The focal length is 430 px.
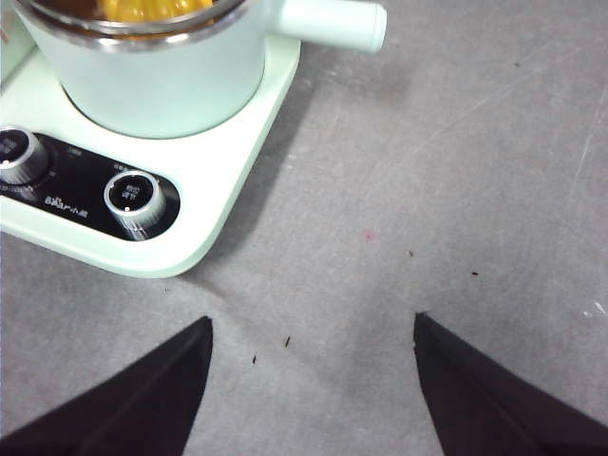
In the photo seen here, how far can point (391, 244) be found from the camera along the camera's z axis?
1.150ft

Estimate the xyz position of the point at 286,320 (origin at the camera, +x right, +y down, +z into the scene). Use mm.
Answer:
(-19, 70, 317)

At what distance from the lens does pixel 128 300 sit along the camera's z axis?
31.1cm

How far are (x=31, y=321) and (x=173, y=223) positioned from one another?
0.413 ft

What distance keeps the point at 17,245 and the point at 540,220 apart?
0.421 metres

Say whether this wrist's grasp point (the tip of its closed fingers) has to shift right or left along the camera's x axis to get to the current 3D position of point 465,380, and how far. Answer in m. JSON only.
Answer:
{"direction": "right", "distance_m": 0.030}

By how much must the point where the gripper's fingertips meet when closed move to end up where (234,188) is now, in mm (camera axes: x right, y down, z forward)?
(-55, -56, 174)

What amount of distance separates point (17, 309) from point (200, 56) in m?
0.217

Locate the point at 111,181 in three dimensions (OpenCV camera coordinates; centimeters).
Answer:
(-12.4, -2.8, 26.7)

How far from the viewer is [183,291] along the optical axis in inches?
12.51

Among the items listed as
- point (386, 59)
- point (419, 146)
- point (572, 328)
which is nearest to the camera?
point (572, 328)

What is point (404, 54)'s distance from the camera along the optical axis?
43.9 centimetres

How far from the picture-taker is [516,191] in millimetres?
384

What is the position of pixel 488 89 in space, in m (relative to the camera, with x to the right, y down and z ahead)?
(0.177, -0.137, 0.431)

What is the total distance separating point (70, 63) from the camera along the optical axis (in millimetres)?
252

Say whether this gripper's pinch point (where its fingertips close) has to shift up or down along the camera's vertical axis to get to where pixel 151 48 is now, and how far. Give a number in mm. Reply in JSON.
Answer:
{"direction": "up", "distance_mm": 128}

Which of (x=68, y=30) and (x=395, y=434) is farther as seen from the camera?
(x=395, y=434)

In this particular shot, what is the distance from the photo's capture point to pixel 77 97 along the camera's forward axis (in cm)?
28.9

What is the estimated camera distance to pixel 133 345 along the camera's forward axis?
0.980 ft

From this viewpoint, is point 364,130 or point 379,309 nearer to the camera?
point 379,309

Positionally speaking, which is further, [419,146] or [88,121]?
[419,146]

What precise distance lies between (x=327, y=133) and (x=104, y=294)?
0.742 ft

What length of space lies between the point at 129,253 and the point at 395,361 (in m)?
0.198

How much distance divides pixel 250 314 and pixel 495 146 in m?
0.272

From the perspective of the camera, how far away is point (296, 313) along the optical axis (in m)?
0.320

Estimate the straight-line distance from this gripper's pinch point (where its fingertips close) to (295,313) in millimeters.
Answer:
200

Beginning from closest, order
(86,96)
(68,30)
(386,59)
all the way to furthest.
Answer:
1. (68,30)
2. (86,96)
3. (386,59)
